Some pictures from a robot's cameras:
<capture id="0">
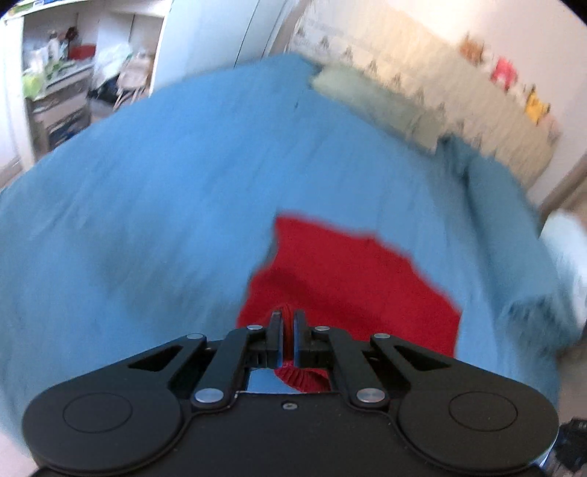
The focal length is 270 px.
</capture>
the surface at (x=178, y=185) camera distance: 46 cm.
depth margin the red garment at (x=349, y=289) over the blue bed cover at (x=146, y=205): 6 cm.
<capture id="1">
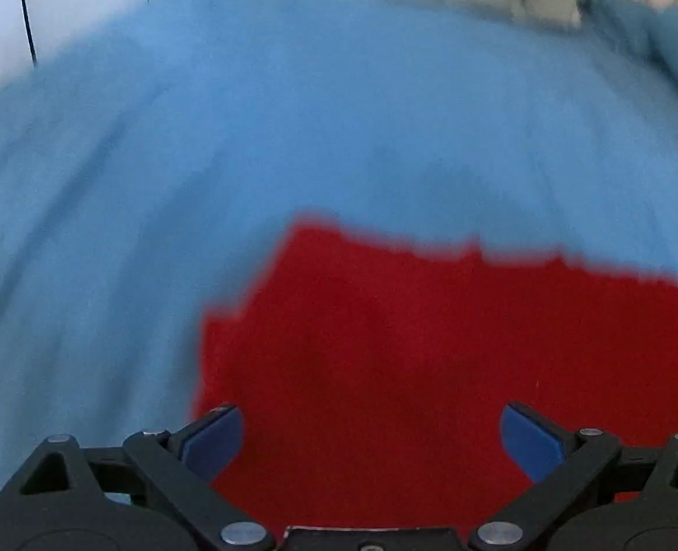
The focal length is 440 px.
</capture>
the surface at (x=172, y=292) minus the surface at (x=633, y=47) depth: -53 cm.
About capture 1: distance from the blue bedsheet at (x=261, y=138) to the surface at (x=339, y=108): 9 cm.
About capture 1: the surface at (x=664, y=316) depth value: 23 cm.
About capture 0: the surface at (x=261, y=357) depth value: 10 cm.
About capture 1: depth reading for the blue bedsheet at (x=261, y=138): 35 cm.
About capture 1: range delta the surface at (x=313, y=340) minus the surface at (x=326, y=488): 5 cm.
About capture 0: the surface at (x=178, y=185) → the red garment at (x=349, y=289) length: 36 cm.
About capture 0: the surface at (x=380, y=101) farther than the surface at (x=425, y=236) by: 38 cm.
